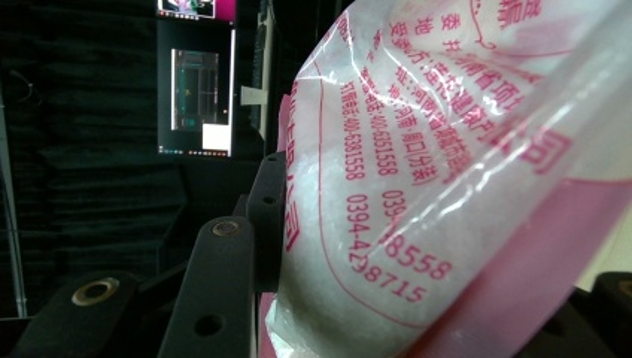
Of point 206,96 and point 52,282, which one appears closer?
point 206,96

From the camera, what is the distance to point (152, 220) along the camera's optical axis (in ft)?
9.284

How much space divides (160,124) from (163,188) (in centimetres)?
83.0

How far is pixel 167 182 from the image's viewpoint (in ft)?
9.062

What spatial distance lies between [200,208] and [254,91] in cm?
127.7

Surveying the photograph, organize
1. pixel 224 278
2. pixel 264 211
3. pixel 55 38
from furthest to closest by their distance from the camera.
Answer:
pixel 55 38 → pixel 264 211 → pixel 224 278

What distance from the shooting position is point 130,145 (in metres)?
2.659

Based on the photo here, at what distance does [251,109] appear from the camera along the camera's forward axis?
2115 millimetres

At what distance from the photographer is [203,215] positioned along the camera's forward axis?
253.5 cm

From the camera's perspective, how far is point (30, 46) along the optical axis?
93.90 inches

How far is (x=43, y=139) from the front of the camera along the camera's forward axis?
2.564 metres

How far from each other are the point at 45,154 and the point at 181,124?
138.5cm

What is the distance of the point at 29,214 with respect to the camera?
2703mm

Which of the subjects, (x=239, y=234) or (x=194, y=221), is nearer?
(x=239, y=234)

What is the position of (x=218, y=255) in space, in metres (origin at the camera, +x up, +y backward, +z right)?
(-0.016, -0.067, -0.020)

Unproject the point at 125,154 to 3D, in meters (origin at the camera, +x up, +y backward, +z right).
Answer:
(0.208, -2.676, -1.581)

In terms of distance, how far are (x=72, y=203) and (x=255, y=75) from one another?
2.081 metres

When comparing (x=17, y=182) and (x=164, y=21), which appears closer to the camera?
(x=164, y=21)

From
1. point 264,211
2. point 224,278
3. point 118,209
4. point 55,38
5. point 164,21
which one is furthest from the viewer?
point 118,209

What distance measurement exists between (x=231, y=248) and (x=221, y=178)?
2477 millimetres

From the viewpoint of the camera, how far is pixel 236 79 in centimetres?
211.3

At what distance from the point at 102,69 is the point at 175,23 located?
0.921 meters

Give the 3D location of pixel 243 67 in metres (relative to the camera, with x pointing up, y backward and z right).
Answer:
(0.757, -2.193, -0.492)
